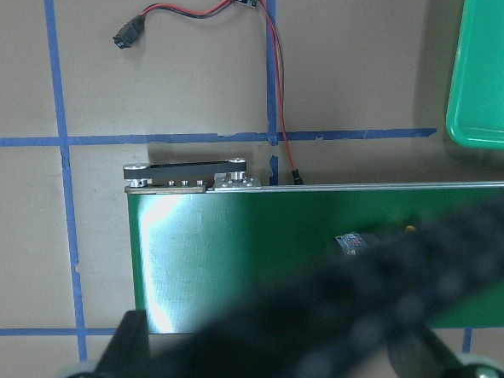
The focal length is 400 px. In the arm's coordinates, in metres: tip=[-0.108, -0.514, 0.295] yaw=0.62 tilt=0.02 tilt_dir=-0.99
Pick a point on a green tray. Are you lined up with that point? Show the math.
Green tray: at (476, 98)
Going straight down, the gripper lands at: (264, 316)
Error right in the image ≈ 0.257 m
Error up in the image ≈ 0.099 m
Image right, in the arm's axes = (cos(yaw), sin(yaw)) = (cos(0.62), sin(0.62)) = (0.814, 0.581)
Image up, in the arm's axes = (-sin(yaw), cos(yaw)) = (-0.581, 0.814)
Move = error right × image right + error up × image up = 0.257 × (0.814, 0.581) + 0.099 × (-0.581, 0.814) = (0.152, 0.230) m
Goal = tip + move = (-0.108, -0.514) + (0.152, 0.230) = (0.044, -0.284) m
Distance to move = √(0.152² + 0.230²) = 0.276 m
Lined up (within 0.02 m)? 0.276 ≥ 0.02, so no
